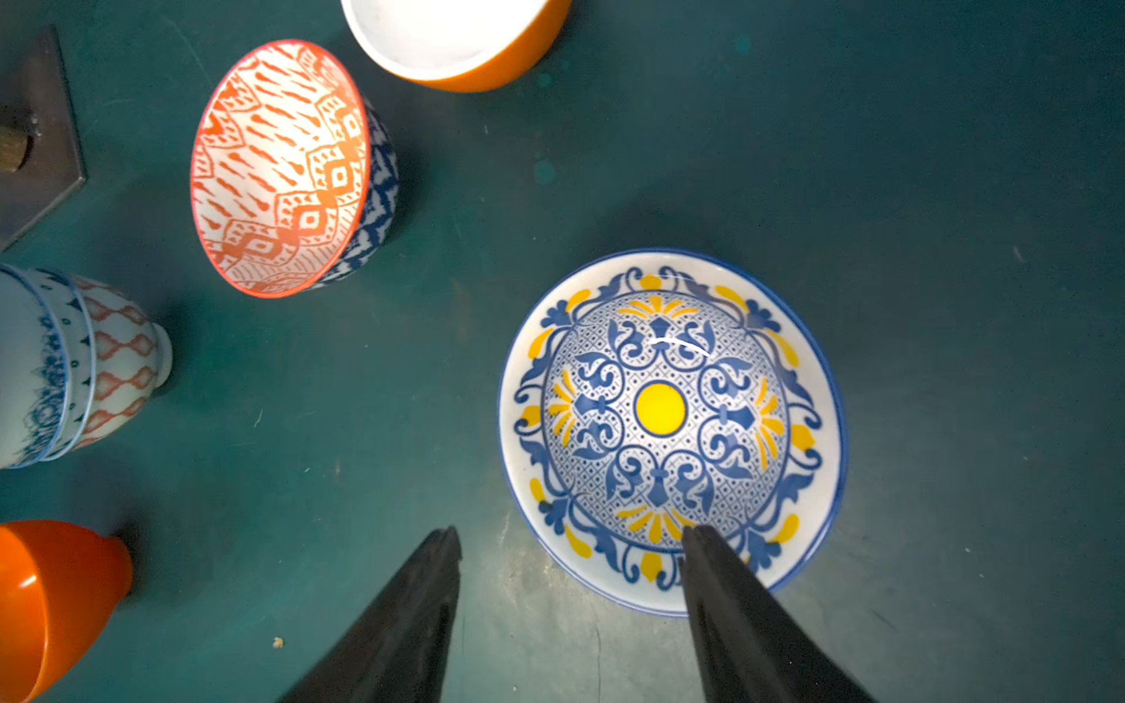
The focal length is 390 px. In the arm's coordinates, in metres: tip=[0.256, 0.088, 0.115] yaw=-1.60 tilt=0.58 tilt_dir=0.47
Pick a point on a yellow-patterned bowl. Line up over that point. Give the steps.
Yellow-patterned bowl: pixel (660, 406)
Going straight down, the gripper lands at: (632, 462)
Error right in the image ≈ 0.012 m
Error up in the image ≈ 0.024 m
Image right, in the arm's axes = (cos(yaw), sin(yaw)) = (cos(-1.60), sin(-1.60)) = (-0.029, -1.000)
Image up, in the arm's axes = (-sin(yaw), cos(yaw)) = (1.000, -0.029)
Move = error right × image right + error up × image up = 0.012 × (-0.029, -1.000) + 0.024 × (1.000, -0.029) = (0.024, -0.013) m
Target = tip + move = (0.256, 0.088) + (0.024, -0.013) = (0.280, 0.075) m
Length of the move = √(0.024² + (-0.013)²) = 0.027 m
Lined up before moving (within 0.02 m)? 0.027 ≥ 0.02, so no
